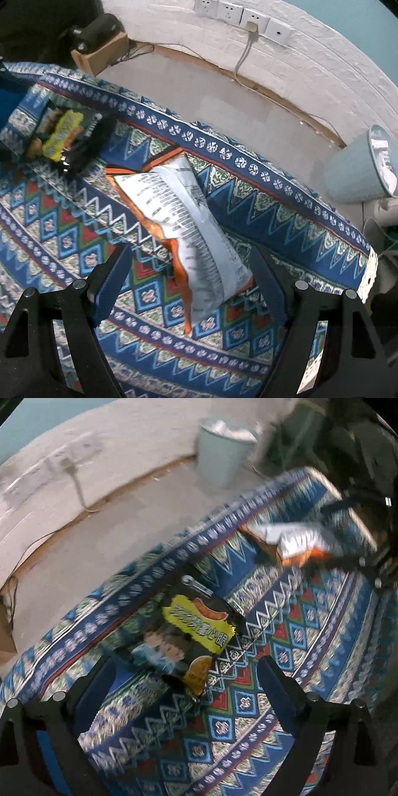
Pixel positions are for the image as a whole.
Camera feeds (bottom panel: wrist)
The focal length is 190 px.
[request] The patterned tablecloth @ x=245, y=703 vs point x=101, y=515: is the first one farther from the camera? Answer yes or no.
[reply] no
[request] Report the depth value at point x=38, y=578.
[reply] 51.4 cm
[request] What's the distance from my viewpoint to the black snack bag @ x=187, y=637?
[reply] 13.6 cm
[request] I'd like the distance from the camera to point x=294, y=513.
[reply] 22.1 cm
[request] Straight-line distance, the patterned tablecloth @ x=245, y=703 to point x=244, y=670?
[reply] 3.4 cm
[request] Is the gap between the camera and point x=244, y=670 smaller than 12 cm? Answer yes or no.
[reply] no
